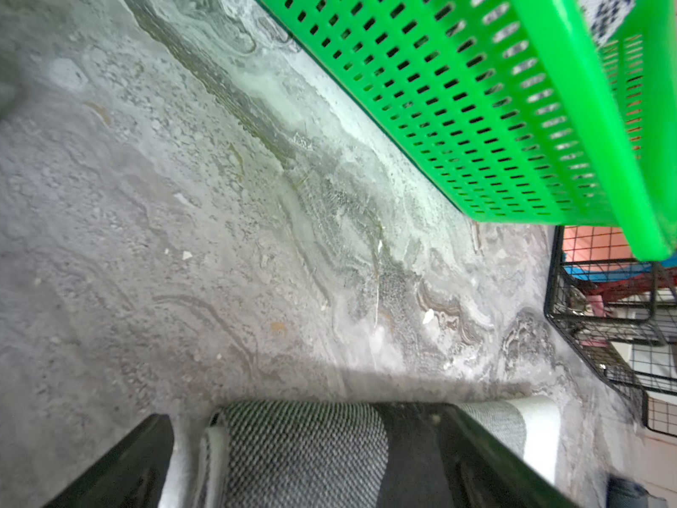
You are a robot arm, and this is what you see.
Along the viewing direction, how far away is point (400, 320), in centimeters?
I'd estimate 18.3 cm.
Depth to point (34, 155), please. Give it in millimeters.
It's roughly 82 mm from the lens.
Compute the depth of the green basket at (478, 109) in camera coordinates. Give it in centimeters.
13.5 cm.
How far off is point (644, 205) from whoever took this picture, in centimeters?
Approximately 13.4 cm.
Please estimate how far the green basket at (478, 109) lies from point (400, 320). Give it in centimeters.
11.2 cm or so.
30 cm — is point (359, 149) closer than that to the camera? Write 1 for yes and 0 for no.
1
